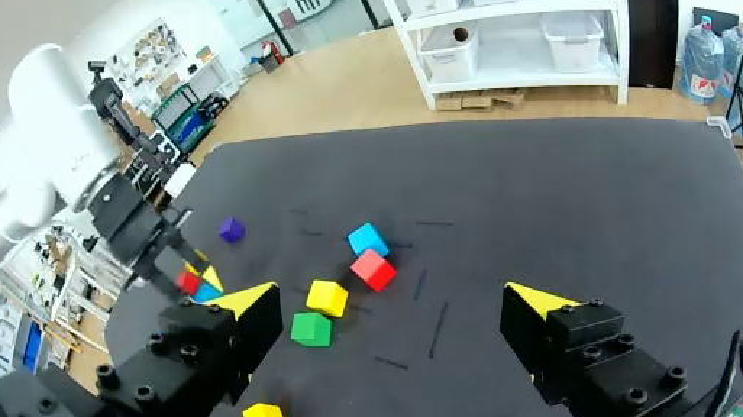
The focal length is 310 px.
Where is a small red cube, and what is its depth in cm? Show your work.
Location: (371, 267)
Edge pixels: (360, 256), (387, 282)
Apparent size = √((387 − 360)² + (282 − 256)²) = 37 px
True size ≈ 3.9 cm
Distance from the camera = focal length × true size ÷ apparent size = 310 × 3.9 ÷ 37 = 32.7 cm
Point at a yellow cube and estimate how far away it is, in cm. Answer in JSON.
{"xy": [326, 298], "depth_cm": 29.5}
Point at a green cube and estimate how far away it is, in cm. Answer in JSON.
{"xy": [310, 325], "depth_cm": 27.8}
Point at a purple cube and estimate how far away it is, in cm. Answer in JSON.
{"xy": [233, 230], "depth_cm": 45.5}
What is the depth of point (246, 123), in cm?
296.5
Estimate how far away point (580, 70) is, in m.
1.284
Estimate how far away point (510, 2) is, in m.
1.156
